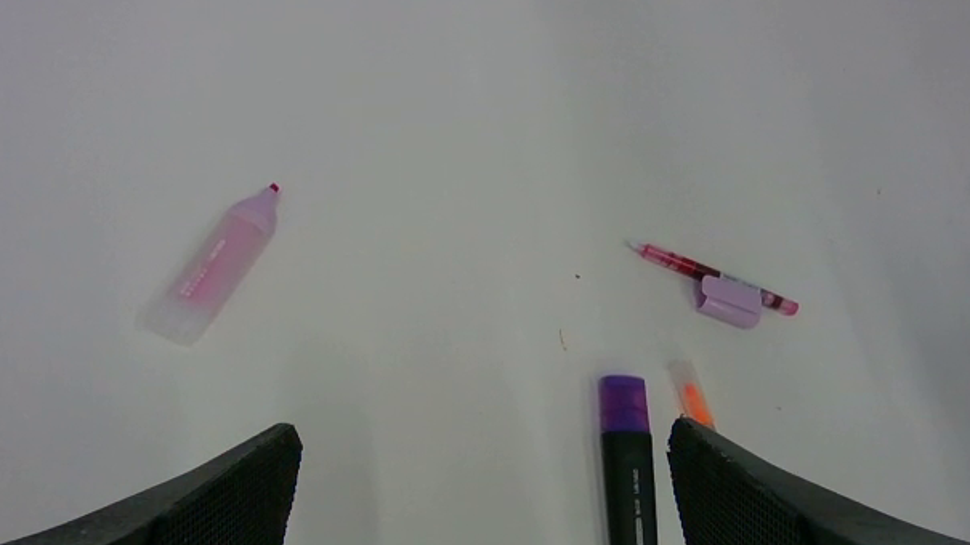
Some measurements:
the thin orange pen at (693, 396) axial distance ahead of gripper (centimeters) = 13
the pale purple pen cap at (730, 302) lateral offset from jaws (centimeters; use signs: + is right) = +15
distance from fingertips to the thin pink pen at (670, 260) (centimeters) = 29
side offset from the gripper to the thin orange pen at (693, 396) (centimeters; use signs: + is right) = +12
